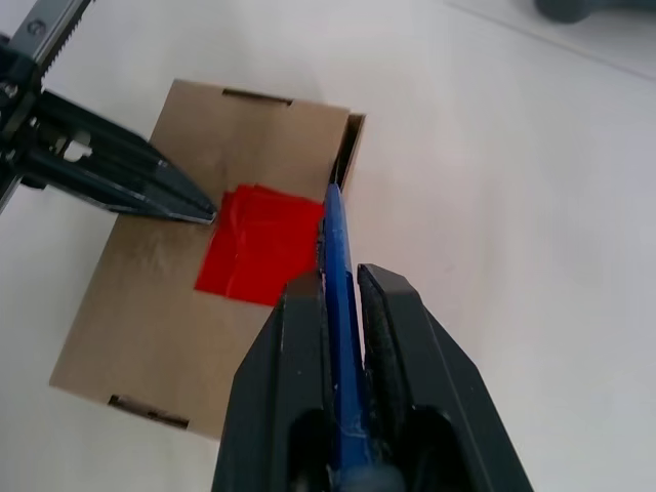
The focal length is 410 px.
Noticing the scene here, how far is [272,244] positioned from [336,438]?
9.9cm

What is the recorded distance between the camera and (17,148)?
14.0 centimetres

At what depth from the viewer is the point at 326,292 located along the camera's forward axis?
0.274ft

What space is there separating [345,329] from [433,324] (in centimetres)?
1.6

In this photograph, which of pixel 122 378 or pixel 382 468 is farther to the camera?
pixel 122 378

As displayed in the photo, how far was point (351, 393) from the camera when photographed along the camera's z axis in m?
0.068

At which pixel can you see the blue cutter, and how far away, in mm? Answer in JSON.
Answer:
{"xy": [340, 309], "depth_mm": 80}

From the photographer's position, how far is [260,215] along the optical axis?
15.9 centimetres

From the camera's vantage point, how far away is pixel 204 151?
0.563ft

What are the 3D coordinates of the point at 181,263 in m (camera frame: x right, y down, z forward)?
(-0.054, 0.008, 0.157)

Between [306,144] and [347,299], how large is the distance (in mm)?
102

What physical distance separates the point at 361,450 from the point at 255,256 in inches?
3.95

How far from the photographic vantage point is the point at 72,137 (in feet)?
0.494

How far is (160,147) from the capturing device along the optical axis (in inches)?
6.88

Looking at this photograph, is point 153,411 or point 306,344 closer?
point 306,344

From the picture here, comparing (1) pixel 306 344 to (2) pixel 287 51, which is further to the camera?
(2) pixel 287 51

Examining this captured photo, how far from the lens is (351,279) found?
3.47 inches

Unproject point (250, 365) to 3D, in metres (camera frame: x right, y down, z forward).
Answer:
(-0.011, 0.020, 0.066)
